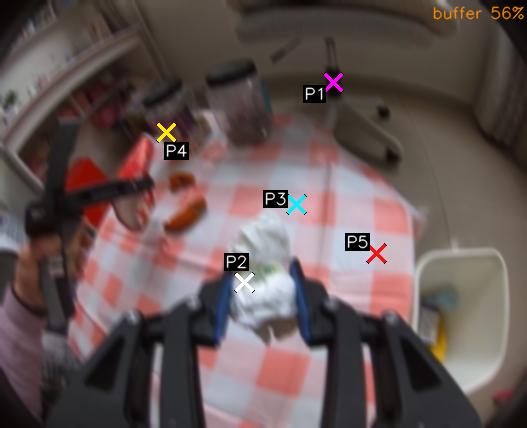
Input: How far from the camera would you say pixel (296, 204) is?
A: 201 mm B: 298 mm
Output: B
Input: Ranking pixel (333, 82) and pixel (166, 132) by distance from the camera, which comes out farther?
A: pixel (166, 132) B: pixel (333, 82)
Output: B
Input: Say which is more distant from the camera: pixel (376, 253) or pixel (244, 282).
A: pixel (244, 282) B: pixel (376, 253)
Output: B
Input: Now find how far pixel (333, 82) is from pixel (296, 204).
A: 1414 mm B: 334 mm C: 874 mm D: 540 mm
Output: D
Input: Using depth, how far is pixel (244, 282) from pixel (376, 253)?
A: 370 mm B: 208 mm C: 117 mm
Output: B
